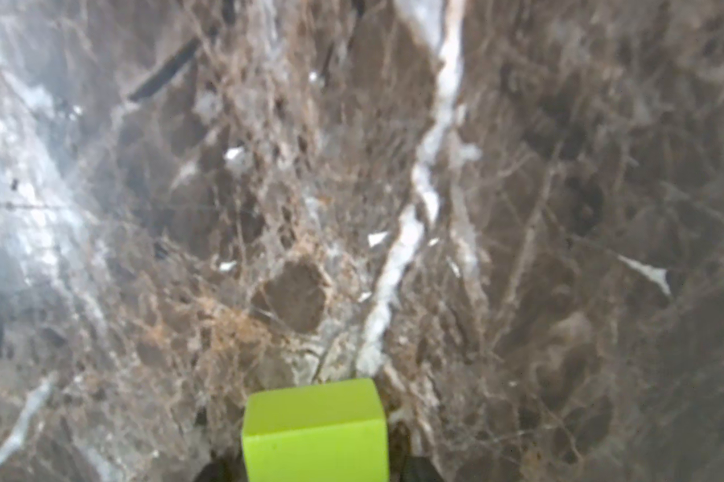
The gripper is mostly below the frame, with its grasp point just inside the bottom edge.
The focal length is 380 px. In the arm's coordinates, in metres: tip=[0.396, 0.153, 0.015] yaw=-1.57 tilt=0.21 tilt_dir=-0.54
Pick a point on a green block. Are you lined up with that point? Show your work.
Green block: pixel (316, 428)
Spot straight below the gripper: (318, 479)
Offset right in the picture: about -0.002 m
Offset up in the picture: about 0.022 m
Picture right, in the arm's axes = (cos(yaw), sin(yaw)) = (cos(-1.57), sin(-1.57)) = (0.001, -1.000)
Picture up, in the arm's axes = (-sin(yaw), cos(yaw)) = (1.000, 0.001)
Move = offset right * picture right + offset up * picture up = -0.002 * (0.001, -1.000) + 0.022 * (1.000, 0.001) = (0.022, 0.002) m
Target = tip + move = (0.396, 0.153) + (0.022, 0.002) = (0.418, 0.155) m
Distance to move = sqrt(0.022^2 + 0.002^2) = 0.022 m
Lined up (within 0.02 m)? 0.022 >= 0.02, so no
